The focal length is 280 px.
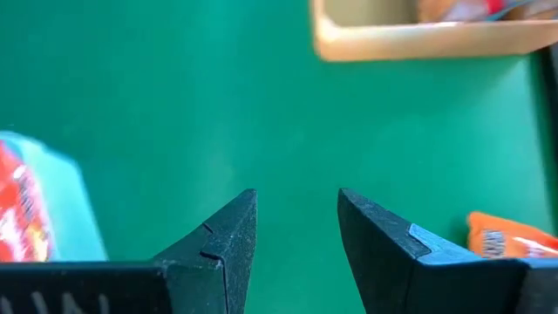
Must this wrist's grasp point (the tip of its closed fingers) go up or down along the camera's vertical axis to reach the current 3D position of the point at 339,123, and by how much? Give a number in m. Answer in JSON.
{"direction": "up", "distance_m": 0.053}

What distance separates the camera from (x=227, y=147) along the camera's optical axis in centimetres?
28.3

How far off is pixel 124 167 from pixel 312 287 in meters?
0.216

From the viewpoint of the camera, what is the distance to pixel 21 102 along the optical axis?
0.926 ft

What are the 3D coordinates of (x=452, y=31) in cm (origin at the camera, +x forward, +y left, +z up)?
(24.5, -15.2, 11.0)

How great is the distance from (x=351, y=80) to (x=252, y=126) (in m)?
0.115

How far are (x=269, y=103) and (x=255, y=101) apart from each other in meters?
0.015

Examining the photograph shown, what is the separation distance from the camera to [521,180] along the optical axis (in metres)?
0.287

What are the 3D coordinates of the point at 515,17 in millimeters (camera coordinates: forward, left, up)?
(258, -219, 129)

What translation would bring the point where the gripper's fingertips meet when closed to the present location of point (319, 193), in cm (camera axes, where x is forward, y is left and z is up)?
(17.0, -3.1, -1.7)

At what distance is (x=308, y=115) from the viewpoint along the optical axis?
0.291 metres

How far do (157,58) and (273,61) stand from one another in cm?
12.1

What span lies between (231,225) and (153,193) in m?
0.228

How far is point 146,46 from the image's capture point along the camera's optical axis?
296mm

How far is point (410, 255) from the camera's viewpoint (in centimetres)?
6.0

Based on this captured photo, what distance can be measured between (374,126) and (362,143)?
0.87 inches

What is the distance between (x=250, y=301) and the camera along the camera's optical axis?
263mm

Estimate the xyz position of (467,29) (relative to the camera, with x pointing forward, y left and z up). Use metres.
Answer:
(0.242, -0.164, 0.111)

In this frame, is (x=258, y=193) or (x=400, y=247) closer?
(x=400, y=247)

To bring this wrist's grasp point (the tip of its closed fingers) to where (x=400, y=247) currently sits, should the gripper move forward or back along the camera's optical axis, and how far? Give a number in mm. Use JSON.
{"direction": "back", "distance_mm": 46}

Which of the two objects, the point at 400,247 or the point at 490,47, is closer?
the point at 400,247

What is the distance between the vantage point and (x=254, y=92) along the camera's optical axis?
0.960 feet

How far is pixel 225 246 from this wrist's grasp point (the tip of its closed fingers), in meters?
0.050

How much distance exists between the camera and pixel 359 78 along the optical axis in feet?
0.978

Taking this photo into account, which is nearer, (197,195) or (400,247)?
(400,247)
